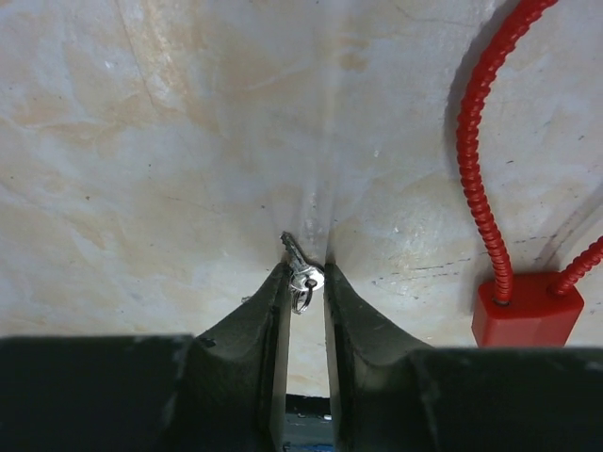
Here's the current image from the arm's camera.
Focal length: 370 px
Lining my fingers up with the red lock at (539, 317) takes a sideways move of 8.2 centimetres right.
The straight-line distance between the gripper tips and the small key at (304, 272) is 0.4 centimetres.
